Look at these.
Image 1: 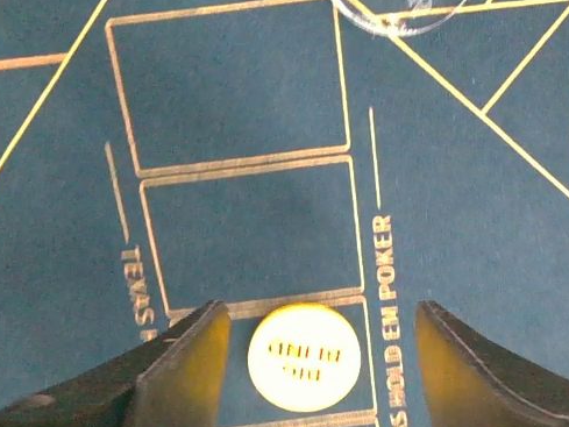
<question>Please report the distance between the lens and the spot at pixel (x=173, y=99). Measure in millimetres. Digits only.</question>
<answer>208</answer>
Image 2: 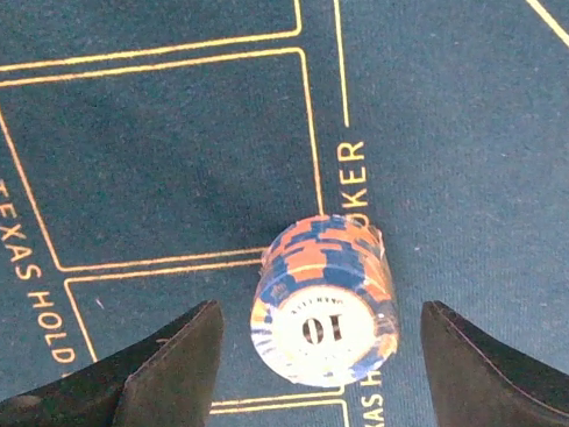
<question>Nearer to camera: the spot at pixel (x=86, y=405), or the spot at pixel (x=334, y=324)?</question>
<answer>spot at pixel (x=86, y=405)</answer>
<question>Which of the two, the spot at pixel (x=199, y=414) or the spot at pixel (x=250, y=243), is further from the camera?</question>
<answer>spot at pixel (x=250, y=243)</answer>
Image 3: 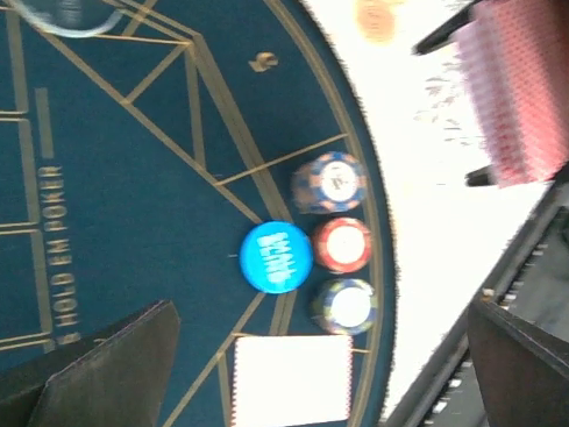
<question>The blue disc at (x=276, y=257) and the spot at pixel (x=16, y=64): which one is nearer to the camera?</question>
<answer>spot at pixel (x=16, y=64)</answer>
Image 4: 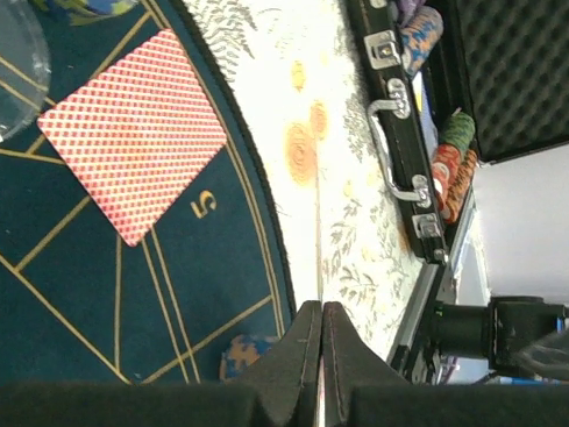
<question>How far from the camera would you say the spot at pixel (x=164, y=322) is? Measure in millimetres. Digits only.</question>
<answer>237</answer>
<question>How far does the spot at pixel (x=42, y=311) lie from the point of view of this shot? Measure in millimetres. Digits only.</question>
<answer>189</answer>
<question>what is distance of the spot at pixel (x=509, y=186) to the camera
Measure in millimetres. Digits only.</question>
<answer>779</answer>
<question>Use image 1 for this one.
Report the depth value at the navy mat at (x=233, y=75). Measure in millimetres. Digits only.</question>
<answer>205</answer>
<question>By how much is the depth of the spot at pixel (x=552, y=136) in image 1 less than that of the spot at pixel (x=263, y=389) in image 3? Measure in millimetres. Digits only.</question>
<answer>138</answer>
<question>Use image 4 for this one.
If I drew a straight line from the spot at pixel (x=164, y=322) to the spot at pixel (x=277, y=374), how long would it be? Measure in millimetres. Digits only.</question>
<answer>162</answer>
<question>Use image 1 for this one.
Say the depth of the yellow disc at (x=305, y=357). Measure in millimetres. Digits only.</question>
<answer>222</answer>
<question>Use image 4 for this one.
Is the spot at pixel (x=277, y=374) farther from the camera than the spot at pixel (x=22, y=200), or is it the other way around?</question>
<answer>spot at pixel (x=22, y=200)</answer>
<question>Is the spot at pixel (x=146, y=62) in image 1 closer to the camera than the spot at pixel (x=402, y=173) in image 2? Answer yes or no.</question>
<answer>no</answer>
